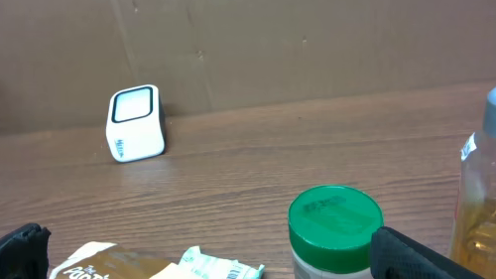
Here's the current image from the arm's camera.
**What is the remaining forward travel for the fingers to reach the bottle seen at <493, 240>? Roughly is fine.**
About 8 cm.

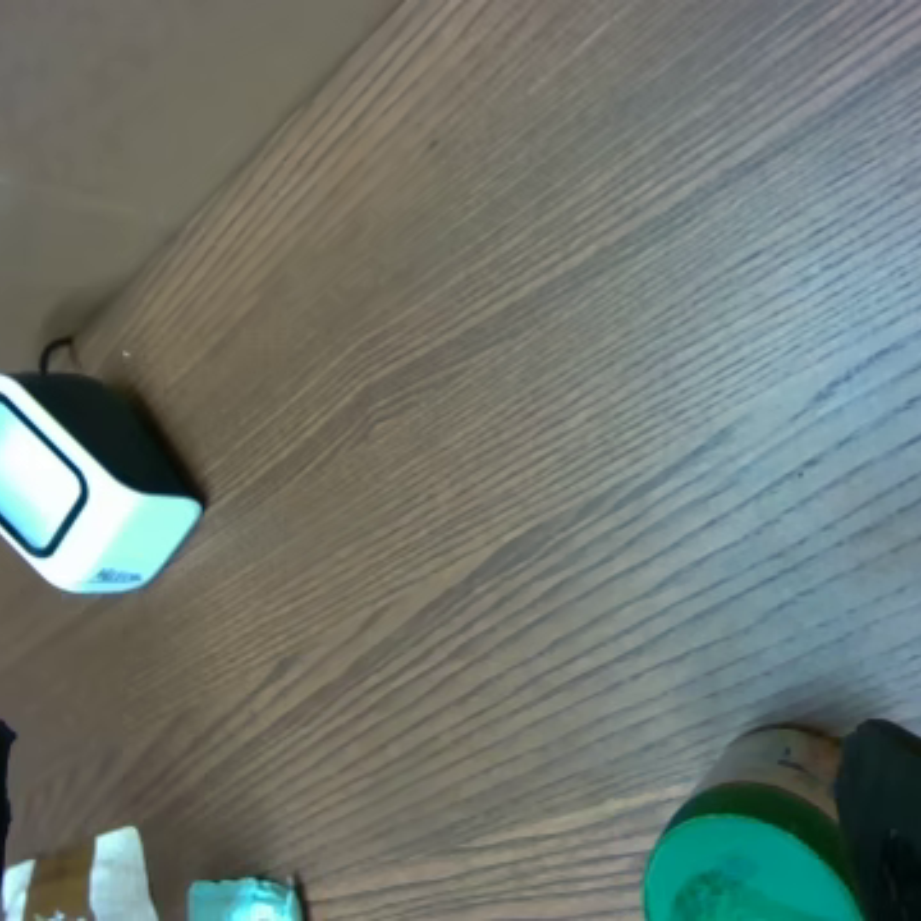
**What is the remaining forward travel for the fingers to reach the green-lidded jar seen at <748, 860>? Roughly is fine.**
About 10 cm.

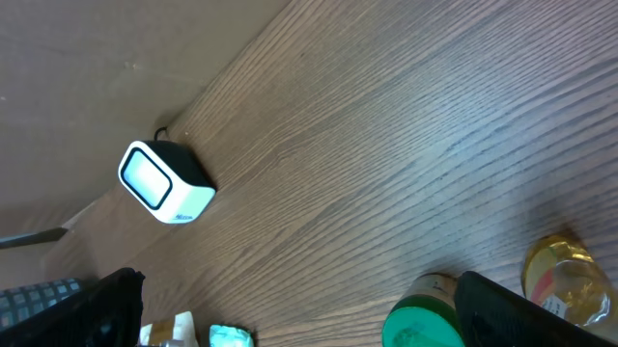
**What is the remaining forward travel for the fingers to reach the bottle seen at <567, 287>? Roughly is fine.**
About 8 cm.

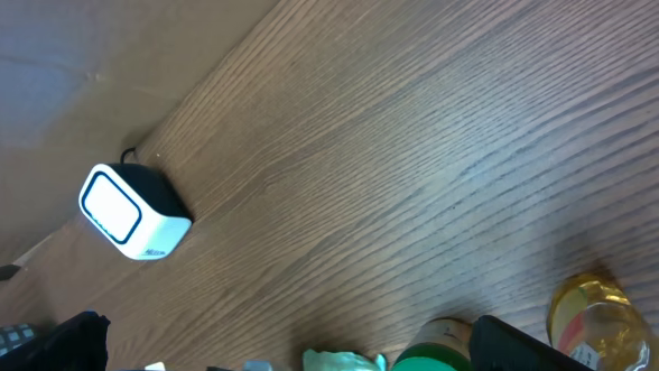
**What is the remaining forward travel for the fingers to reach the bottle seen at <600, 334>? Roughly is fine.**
About 8 cm.

